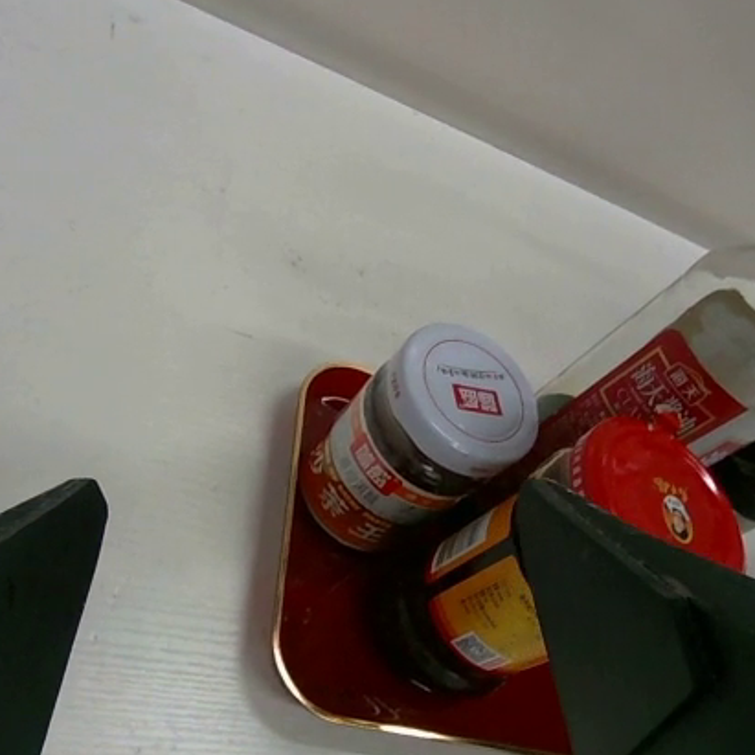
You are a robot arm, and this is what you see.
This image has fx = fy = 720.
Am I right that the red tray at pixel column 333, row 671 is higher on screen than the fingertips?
No.

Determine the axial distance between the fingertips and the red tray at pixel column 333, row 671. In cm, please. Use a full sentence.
Along where the gripper points, the separation between its tips and the red tray is 2 cm.

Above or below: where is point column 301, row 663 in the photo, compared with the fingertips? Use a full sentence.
In the photo, point column 301, row 663 is below the fingertips.

